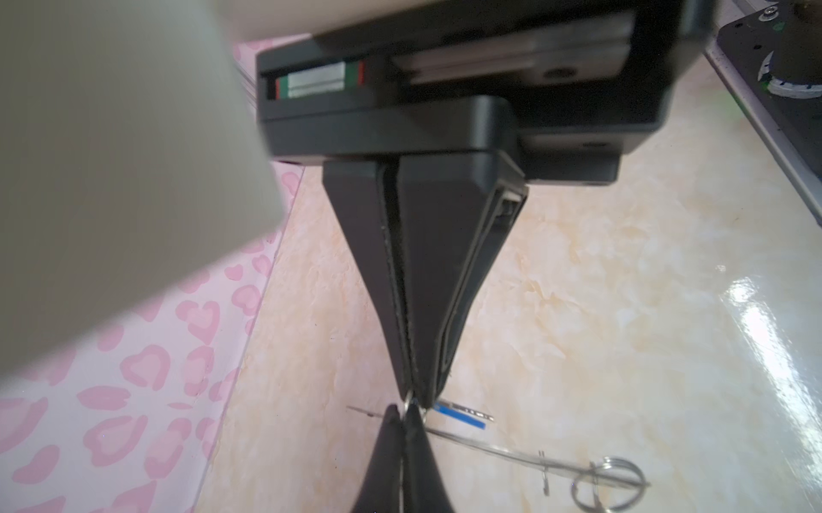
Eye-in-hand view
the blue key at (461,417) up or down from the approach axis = down
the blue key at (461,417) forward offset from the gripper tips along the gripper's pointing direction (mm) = 130
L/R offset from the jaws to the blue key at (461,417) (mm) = 61 right
